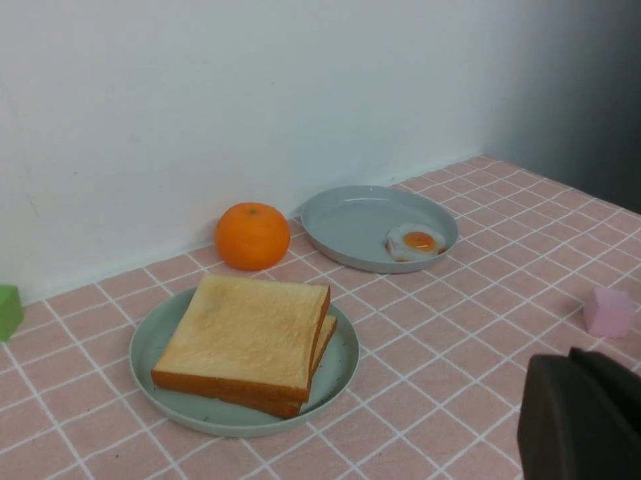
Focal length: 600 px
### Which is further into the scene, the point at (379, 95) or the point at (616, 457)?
The point at (379, 95)

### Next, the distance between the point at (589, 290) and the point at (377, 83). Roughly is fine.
35 centimeters

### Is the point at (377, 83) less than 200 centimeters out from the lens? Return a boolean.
True

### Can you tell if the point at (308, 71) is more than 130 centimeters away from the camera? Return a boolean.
False

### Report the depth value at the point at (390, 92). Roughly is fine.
79 centimeters

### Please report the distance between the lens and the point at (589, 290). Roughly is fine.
66 centimeters

